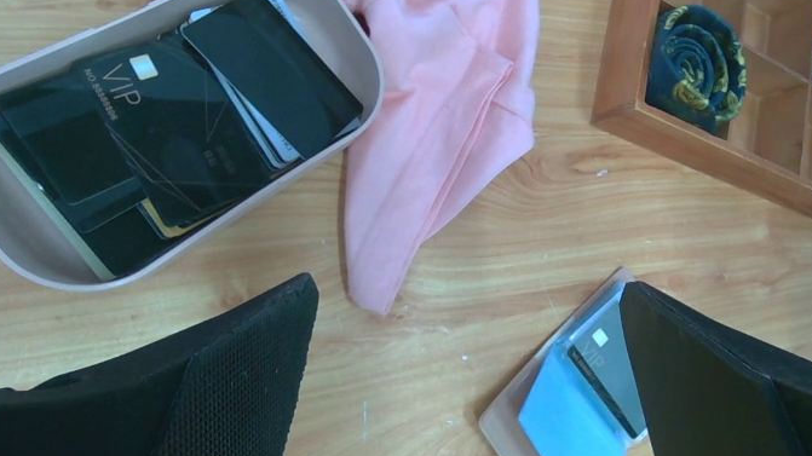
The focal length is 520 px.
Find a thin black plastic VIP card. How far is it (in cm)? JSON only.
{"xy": [172, 117], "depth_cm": 24.9}
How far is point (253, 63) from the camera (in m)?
0.27
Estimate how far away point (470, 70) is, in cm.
33.4
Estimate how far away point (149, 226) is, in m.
0.24
